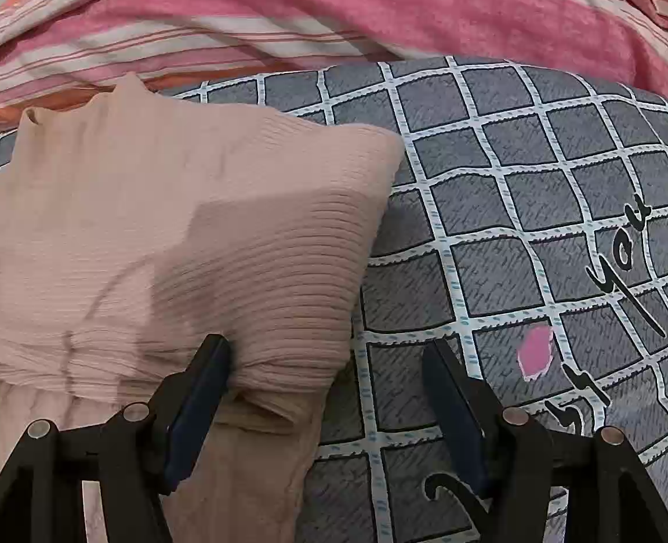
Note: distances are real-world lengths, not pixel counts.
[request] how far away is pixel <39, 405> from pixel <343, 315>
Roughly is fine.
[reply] about 14cm
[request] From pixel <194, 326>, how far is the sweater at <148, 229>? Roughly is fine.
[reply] about 7cm
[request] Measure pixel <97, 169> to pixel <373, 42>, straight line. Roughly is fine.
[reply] about 21cm
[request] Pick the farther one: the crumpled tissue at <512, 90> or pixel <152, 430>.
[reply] This photo doesn't show any crumpled tissue.
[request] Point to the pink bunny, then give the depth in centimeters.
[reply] The camera can't see the pink bunny from here.
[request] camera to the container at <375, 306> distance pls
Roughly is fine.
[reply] I'd need a view that shows the container, and this one doesn't.
